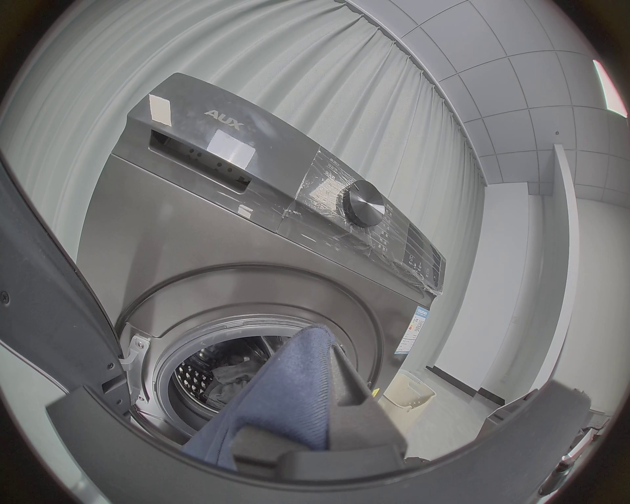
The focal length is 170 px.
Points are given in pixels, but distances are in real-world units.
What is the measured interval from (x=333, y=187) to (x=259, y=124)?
0.364 feet

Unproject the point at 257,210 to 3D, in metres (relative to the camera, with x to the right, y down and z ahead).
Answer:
(-0.058, -0.040, 0.164)

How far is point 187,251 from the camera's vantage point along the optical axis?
0.475ft

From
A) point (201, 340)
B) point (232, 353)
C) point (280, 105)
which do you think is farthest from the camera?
point (280, 105)

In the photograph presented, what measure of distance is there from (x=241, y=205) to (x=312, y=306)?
5.87 inches

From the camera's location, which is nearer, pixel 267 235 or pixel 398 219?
pixel 267 235

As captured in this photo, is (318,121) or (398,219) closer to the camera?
(398,219)

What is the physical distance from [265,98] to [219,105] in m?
0.695

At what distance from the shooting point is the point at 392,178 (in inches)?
36.53

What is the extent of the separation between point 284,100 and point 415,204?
1.007 meters

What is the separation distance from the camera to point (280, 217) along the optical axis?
17.4 centimetres

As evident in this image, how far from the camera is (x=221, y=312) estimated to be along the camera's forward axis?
6.77 inches

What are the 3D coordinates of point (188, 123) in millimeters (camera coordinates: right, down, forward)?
(-124, -125, 117)

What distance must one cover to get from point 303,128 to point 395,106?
783mm

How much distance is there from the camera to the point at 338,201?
19.5cm

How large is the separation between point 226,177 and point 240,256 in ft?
0.267

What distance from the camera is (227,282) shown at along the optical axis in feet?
0.561

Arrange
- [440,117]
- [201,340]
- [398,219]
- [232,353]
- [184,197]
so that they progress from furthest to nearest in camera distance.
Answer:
1. [440,117]
2. [232,353]
3. [398,219]
4. [201,340]
5. [184,197]

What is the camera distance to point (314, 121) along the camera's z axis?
2.285 ft

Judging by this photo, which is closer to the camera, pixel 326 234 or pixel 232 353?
pixel 326 234

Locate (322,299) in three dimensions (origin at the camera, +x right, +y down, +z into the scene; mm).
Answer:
(10, 65, 221)

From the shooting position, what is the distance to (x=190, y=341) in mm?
154

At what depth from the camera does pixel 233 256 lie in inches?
6.44
